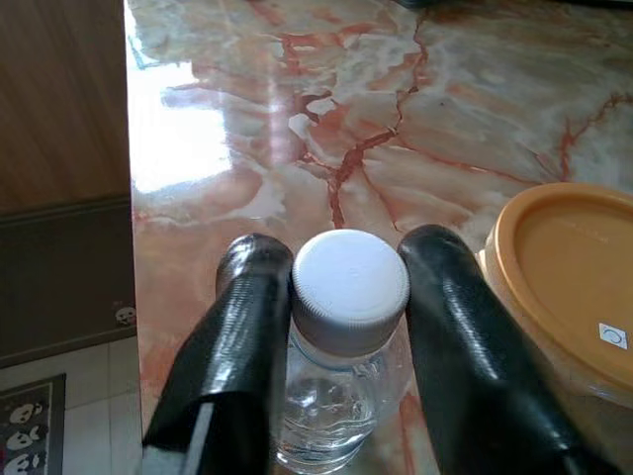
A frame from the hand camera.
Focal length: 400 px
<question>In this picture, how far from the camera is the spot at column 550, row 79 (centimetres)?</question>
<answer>~44.6 cm</answer>
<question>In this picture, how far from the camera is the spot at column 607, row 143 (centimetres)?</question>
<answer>~37.5 cm</answer>
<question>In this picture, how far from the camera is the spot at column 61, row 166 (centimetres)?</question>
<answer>~107.0 cm</answer>
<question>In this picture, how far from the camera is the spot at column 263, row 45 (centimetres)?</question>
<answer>~44.4 cm</answer>
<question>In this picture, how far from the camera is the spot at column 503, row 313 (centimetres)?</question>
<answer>~7.0 cm</answer>
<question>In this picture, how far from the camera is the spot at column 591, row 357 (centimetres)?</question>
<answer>~17.1 cm</answer>
